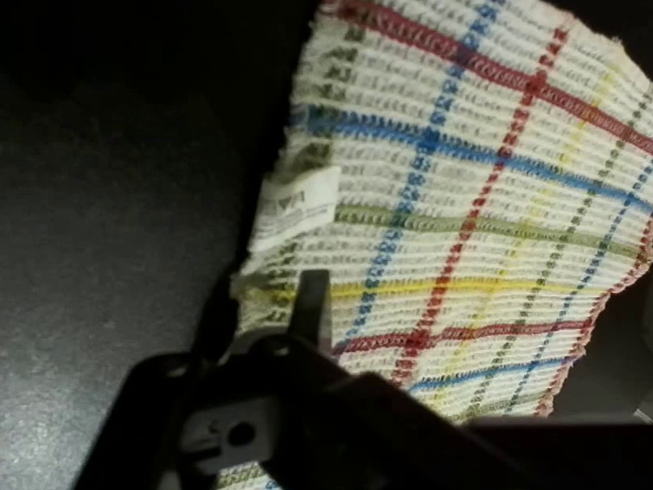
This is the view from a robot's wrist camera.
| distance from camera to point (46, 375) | 15.9 cm |
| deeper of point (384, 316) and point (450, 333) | Point (450, 333) |
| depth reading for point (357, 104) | 16.8 cm |
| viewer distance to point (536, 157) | 23.2 cm |
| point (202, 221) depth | 16.2 cm |
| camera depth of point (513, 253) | 25.6 cm |
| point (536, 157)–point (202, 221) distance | 14.1 cm |
